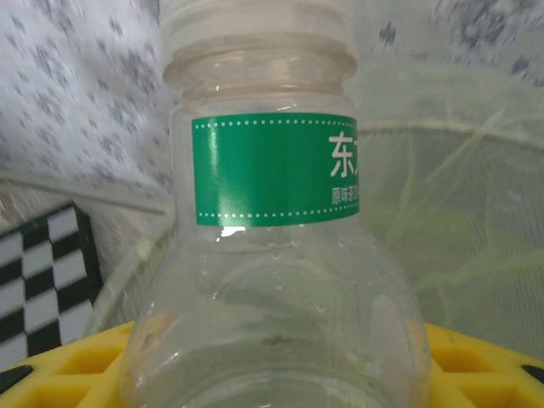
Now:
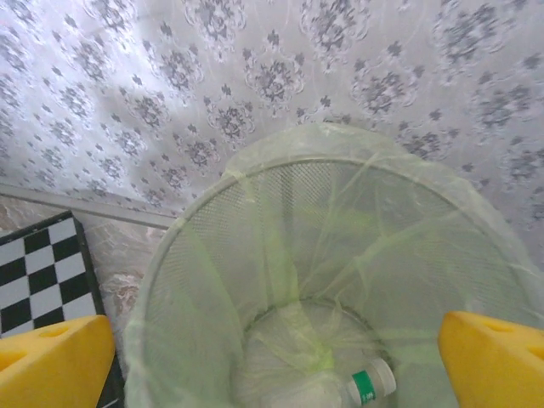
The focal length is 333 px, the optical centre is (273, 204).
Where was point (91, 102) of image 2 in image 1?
[69, 64]
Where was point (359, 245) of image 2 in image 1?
[441, 256]
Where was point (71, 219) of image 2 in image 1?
[73, 209]
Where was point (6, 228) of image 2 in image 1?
[12, 221]
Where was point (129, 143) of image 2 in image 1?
[125, 116]
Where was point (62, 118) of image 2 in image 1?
[43, 88]
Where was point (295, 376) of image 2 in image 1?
out of view
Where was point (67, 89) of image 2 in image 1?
[37, 47]
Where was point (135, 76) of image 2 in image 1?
[112, 21]
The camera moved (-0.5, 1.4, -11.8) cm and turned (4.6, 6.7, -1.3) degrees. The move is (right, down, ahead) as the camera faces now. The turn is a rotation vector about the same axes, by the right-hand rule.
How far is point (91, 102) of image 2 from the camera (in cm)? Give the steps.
In image 1: (69, 64)
Lens distortion: small
Corrected for the turn = (69, 64) rotated by (-4.6, -6.7, 1.3) degrees = (22, 79)
Disparity in x = 22 - 91 = -69 px
Pixels from centre = 22 - 273 = -251 px
Depth = (focal length * move right - pixels from centre * move ahead) / disparity = (333 * (-0.5) - (-251) * (-11.8)) / (-69) = (-166.5 - 2961.8) / (-69) = -3128.3 / (-69) = 45.3 cm
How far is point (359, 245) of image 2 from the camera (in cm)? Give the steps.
In image 1: (441, 256)
Lens distortion: small
Corrected for the turn = (441, 256) rotated by (-4.6, -6.7, 1.3) degrees = (395, 284)
Disparity in y = 284 - 245 = 39 px
Pixels from centre = 284 - 204 = 80 px
Depth = (focal length * move down - pixels from centre * move ahead) / disparity = (333 * 1.4 - 80 * (-11.8)) / 39 = (466.2 - (-944)) / 39 = 1410.2 / 39 = 36.2 cm
